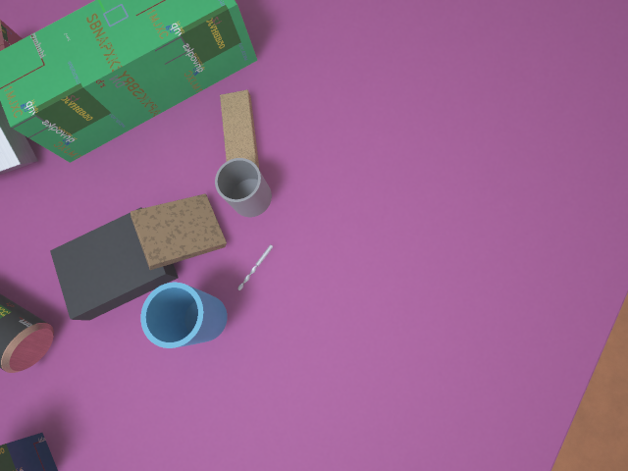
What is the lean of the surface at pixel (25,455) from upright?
about 0 degrees

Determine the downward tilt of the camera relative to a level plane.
about 75 degrees

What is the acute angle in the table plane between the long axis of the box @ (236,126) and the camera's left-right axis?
about 82 degrees

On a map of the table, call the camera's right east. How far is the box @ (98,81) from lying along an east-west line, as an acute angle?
about 29 degrees

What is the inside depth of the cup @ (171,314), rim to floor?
about 7 centimeters

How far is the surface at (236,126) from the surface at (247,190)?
about 7 centimeters

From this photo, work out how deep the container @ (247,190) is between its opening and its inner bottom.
about 5 centimeters

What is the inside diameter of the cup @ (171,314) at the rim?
about 5 centimeters

